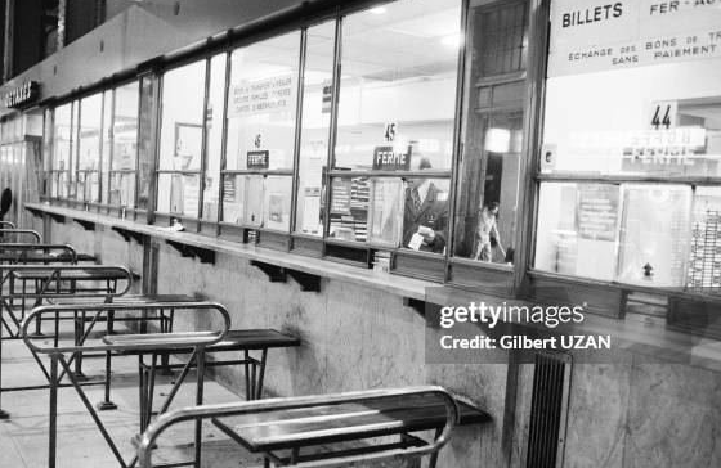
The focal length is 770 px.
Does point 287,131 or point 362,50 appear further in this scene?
point 362,50

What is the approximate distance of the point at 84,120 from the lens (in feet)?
39.7

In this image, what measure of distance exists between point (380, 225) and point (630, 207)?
6.07 feet

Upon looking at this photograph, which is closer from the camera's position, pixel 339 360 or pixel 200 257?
pixel 339 360

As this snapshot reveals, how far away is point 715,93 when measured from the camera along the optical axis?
4.78m

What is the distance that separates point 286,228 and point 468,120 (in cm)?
221

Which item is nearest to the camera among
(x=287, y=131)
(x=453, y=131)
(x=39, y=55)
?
(x=453, y=131)

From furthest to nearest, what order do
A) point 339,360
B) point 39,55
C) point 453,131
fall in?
point 39,55 > point 339,360 > point 453,131

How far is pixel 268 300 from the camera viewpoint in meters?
5.99

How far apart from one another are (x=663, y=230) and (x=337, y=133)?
2559 mm

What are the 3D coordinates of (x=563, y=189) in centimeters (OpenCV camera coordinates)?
(98, -21, 373)

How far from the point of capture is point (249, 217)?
257 inches

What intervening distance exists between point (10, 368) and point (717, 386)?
235 inches

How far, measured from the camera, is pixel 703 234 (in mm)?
3243

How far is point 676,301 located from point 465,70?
1.71m

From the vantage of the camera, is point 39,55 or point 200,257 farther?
point 39,55

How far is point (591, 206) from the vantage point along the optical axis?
3.66 meters

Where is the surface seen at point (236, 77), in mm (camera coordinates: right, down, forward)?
(-1098, -1381, 6788)

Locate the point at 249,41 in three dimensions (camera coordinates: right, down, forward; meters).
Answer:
(-0.95, -1.64, 6.57)

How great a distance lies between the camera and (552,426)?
353 cm

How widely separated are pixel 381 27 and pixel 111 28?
443 cm

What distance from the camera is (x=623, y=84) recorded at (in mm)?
4018

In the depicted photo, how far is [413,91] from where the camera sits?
28.3ft
